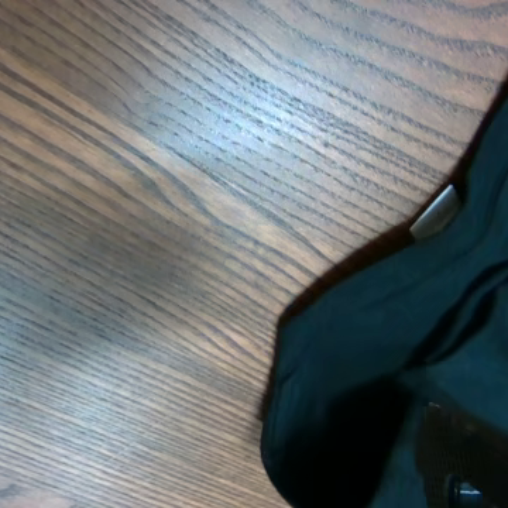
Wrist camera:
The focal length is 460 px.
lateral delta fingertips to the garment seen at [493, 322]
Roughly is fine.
14 cm to the right
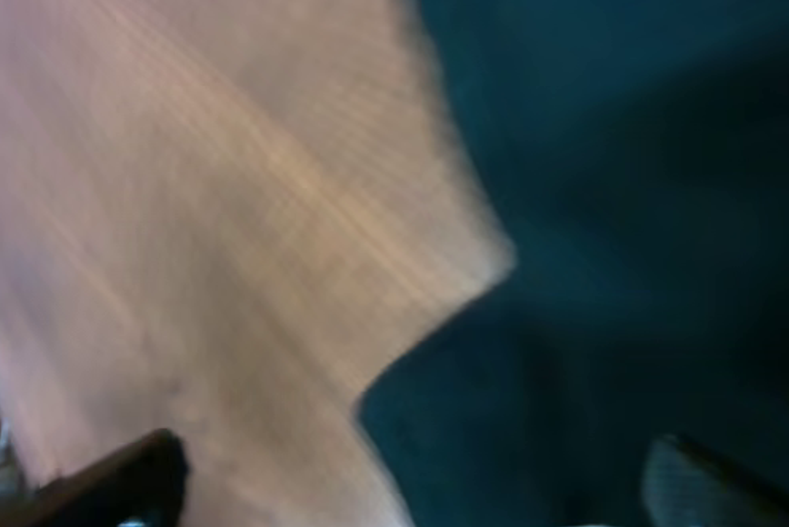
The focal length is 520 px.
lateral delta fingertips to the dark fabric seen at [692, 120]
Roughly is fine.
7 cm to the right
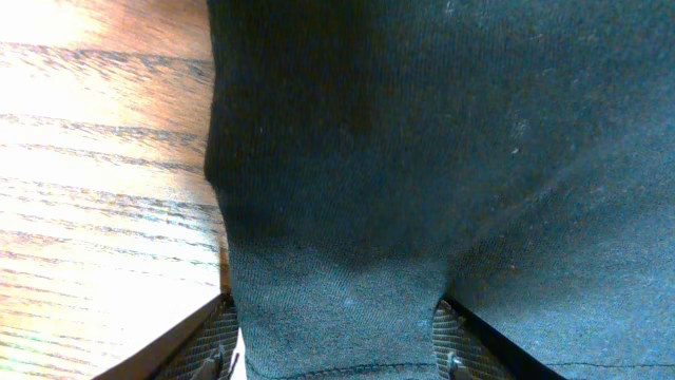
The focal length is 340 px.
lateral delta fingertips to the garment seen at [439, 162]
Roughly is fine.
2 cm to the right
